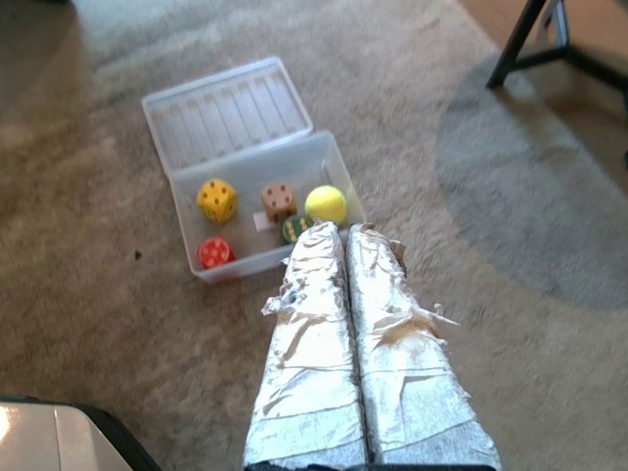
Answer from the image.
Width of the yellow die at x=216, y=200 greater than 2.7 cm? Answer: Yes
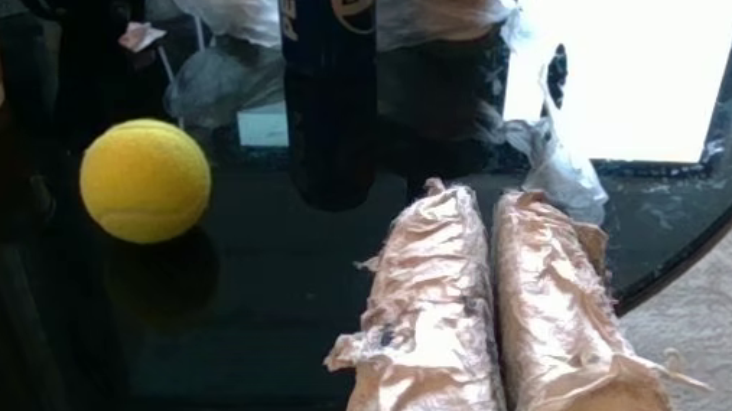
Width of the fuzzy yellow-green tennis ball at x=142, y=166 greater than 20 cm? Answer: No
